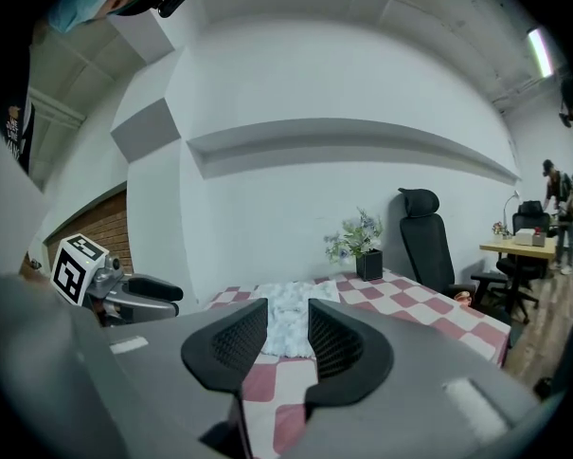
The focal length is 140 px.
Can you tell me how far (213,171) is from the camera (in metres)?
0.69

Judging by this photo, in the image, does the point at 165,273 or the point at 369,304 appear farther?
the point at 165,273

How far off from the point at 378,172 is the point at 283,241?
2.146 feet

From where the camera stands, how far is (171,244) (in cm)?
50.9

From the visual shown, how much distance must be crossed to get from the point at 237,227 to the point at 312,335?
0.66 meters

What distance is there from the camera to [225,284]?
2.303 feet

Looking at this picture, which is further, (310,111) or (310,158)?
(310,158)

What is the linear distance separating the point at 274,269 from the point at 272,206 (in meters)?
0.32

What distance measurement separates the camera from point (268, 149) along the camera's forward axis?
684mm

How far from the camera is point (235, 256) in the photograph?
27.50 inches

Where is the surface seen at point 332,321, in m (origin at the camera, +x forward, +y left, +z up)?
(0.074, -0.028, -0.055)

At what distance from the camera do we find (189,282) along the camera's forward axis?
0.51 meters

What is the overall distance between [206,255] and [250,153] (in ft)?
1.88

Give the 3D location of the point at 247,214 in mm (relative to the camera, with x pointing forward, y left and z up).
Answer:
(694, 194, 74)

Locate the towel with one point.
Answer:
[288, 309]

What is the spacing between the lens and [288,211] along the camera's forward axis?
2.282ft

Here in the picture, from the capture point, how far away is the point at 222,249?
697mm
